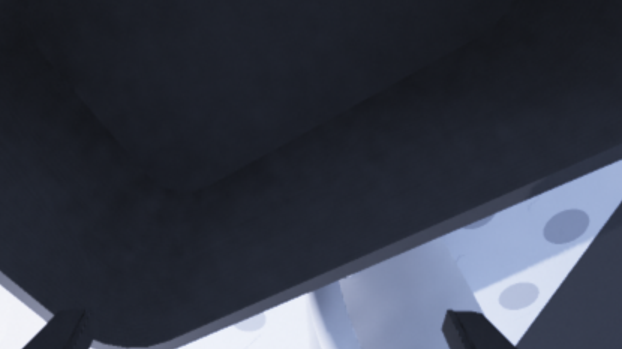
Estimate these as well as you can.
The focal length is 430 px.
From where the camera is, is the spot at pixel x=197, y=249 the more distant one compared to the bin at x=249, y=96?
no
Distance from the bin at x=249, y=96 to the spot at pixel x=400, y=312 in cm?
about 9.4 centimetres
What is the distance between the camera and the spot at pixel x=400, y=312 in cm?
about 14.9 centimetres
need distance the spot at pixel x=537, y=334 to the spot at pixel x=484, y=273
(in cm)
about 5.8 centimetres
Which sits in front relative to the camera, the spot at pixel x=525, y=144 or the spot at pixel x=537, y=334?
the spot at pixel x=525, y=144
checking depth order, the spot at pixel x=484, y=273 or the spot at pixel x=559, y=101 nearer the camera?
the spot at pixel x=559, y=101
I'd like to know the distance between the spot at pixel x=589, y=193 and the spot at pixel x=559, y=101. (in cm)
about 11.1 centimetres
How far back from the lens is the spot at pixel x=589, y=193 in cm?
about 19.8 centimetres
